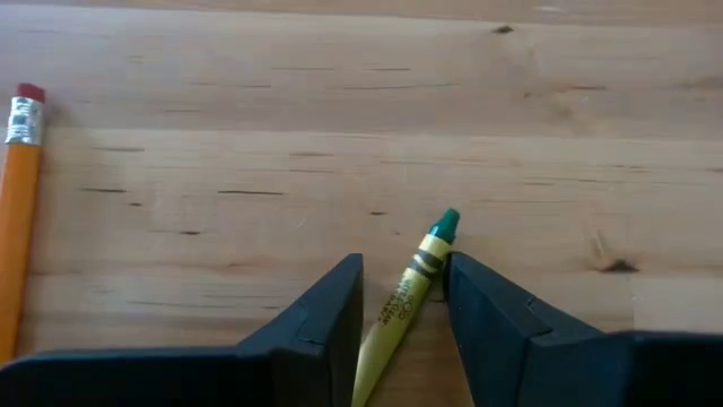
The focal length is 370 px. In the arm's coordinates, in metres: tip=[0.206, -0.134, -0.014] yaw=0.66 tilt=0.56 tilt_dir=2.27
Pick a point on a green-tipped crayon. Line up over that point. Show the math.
Green-tipped crayon: pixel (409, 296)
Where the gripper would land: (402, 267)
Error right in the image ≈ 0.002 m
Error up in the image ≈ -0.009 m
Image right, in the arm's axes = (cos(yaw), sin(yaw)) = (cos(0.66), sin(0.66)) = (0.790, 0.613)
Image up, in the arm's axes = (-sin(yaw), cos(yaw)) = (-0.613, 0.790)
Move = error right × image right + error up × image up = 0.002 × (0.790, 0.613) + (-0.009) × (-0.613, 0.790) = (0.007, -0.006) m
Target = tip + move = (0.206, -0.134) + (0.007, -0.006) = (0.213, -0.140) m
Length of the move = √(0.007² + (-0.006)²) = 0.009 m
Lined up to begin with (within 0.02 m)? 0.009 < 0.02, so yes
